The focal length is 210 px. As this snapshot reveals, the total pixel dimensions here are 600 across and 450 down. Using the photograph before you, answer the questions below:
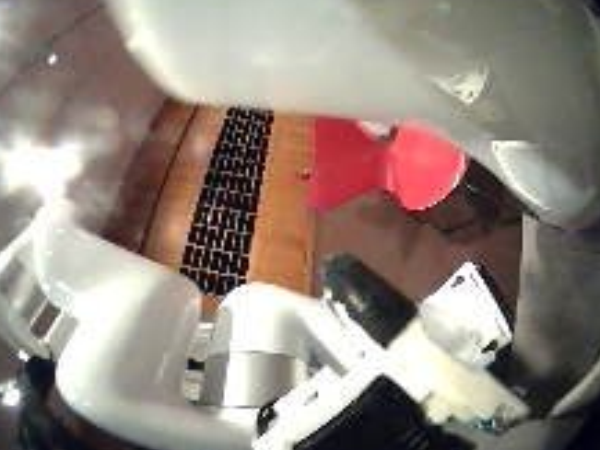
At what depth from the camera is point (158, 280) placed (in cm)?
15.8

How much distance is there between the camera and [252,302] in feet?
0.628

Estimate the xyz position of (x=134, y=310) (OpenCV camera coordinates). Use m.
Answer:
(-0.120, 0.068, 0.122)

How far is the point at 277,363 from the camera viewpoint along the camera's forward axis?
5.82 inches

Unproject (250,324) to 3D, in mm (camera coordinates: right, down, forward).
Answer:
(-41, 86, 170)

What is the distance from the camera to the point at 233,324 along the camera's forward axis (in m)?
0.173

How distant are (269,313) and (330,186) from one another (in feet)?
2.412

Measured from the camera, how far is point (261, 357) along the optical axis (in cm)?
14.6

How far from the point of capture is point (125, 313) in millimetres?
116

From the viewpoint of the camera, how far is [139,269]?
0.154 meters

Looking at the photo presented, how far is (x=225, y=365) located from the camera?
0.140 metres

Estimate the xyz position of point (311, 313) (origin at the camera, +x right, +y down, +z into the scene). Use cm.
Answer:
(1.2, 8.7, 20.2)

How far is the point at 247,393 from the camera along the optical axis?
0.400 ft
